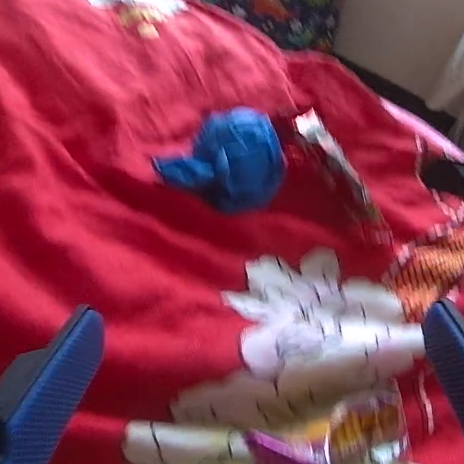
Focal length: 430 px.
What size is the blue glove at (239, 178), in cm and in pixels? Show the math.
Real size ~ 5.9 cm
Edge pixels: (200, 129), (262, 207)
Size in pixels = sqrt((262 - 200)**2 + (207 - 129)**2) = 100 px
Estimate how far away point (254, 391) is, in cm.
14.8
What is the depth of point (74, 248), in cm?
16.8
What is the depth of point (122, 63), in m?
0.299
